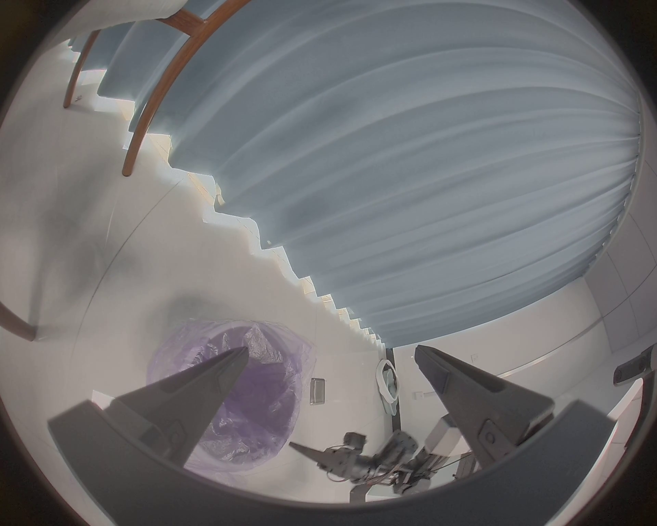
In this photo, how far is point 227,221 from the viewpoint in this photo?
57.9cm

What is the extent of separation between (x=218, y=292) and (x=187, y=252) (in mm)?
147

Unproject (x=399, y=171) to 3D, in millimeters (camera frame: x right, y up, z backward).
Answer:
(192, 249, -427)

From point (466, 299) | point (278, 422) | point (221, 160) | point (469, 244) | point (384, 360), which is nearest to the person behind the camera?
point (278, 422)

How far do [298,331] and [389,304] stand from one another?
0.56m

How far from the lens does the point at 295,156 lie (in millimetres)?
383

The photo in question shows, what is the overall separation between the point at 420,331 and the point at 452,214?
4.112 ft

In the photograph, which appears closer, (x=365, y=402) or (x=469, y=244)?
(x=469, y=244)

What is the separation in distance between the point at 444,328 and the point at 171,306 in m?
1.86

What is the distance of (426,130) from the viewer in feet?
1.14

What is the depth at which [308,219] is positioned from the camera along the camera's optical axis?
1.737ft

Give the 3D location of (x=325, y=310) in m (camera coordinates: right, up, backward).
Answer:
(-0.015, -0.266, -0.997)

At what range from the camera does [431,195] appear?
19.82 inches

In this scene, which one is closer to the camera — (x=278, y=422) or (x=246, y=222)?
(x=278, y=422)

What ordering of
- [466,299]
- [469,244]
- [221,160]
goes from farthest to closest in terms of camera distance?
[466,299]
[469,244]
[221,160]

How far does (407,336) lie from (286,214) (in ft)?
5.10

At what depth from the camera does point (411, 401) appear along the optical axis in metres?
1.47

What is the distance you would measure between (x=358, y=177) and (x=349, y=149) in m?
0.08

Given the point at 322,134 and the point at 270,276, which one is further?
the point at 270,276

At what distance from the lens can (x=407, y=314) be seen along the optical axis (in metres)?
1.09

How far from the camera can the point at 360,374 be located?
3.660ft

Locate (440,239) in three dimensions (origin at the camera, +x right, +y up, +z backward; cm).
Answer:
(43.7, 9.5, -61.7)

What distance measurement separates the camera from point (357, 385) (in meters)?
1.02
